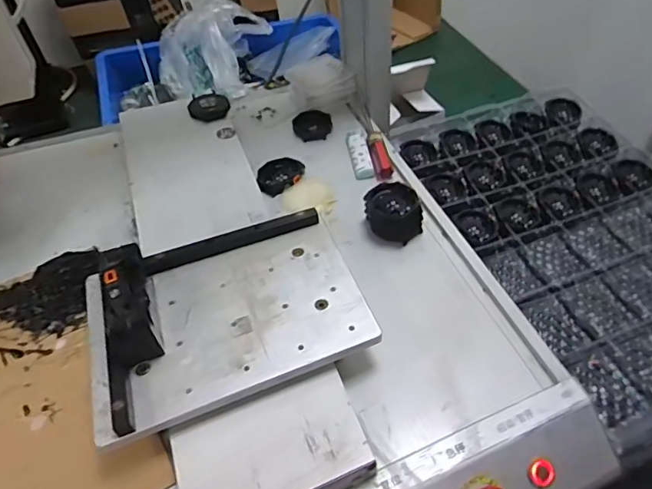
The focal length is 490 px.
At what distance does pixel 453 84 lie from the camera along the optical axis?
3.070 feet

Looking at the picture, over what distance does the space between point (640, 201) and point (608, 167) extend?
61 mm

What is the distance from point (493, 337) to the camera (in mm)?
401

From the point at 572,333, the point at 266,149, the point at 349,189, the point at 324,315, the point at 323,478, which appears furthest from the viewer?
the point at 266,149

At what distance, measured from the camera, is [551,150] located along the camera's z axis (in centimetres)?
61.2

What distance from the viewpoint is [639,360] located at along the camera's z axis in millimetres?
414

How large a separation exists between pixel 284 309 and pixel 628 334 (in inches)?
12.74

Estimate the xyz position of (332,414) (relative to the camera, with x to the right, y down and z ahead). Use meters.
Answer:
(0.006, 0.118, 0.345)

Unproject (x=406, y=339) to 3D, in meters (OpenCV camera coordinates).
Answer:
(0.068, 0.078, 0.402)

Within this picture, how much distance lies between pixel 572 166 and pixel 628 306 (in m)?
0.213

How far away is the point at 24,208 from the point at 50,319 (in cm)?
17.8

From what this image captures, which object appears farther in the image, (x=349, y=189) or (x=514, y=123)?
(x=514, y=123)

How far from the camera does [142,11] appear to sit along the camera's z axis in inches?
34.85

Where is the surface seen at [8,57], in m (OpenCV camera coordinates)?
(-0.227, -0.136, 0.382)

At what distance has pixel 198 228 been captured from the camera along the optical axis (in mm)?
478

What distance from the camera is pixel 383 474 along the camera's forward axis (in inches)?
13.20

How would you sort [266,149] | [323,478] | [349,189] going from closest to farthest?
[323,478]
[349,189]
[266,149]

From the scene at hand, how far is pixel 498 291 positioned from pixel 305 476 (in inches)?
8.91

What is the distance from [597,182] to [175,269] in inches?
19.41

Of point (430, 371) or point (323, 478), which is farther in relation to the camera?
point (430, 371)

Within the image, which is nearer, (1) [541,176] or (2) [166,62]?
(1) [541,176]

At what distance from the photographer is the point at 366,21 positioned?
0.555 m

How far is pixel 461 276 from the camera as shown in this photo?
44.7cm
